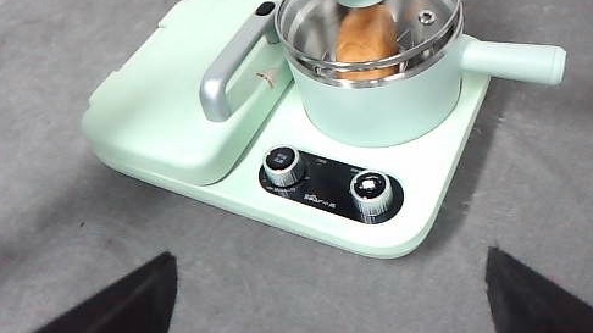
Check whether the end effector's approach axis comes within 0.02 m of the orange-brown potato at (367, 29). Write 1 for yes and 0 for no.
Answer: 0
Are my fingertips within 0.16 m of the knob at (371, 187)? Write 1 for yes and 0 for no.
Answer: 0
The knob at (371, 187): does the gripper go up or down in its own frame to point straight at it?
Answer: down
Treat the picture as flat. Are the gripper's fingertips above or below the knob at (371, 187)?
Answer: below
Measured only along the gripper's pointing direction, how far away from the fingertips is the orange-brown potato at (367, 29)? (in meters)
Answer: 0.361 m
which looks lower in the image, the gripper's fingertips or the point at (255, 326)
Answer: the point at (255, 326)
